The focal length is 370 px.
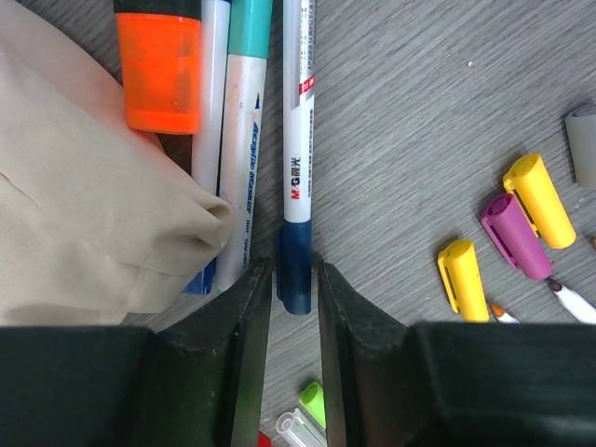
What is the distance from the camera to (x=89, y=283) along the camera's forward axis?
0.097 metres

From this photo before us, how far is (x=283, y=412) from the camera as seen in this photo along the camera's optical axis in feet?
0.618

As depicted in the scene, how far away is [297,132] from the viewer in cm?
11.9

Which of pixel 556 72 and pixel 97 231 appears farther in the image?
pixel 556 72

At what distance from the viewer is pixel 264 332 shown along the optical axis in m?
0.120

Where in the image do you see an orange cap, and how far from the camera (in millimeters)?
(162, 71), 106 millimeters

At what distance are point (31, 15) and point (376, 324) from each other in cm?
12.9

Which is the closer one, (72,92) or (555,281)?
(72,92)

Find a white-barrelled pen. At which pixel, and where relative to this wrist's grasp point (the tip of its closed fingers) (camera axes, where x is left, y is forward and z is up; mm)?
(296, 140), offset (-2, -30, 45)

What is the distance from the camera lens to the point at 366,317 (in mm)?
87

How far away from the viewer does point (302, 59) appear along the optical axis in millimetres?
111

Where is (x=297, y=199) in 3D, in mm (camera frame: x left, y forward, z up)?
(0, 128, 9)

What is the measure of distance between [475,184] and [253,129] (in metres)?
0.089

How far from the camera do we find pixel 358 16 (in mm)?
118

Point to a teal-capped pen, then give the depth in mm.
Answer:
(250,140), 122 mm

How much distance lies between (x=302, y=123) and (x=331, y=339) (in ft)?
0.222

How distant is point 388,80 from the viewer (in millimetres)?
126

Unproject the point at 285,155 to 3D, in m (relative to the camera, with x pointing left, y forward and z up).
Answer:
(0.004, 0.124, 0.023)

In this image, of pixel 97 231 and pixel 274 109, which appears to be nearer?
pixel 97 231

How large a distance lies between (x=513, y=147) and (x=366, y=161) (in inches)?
2.23
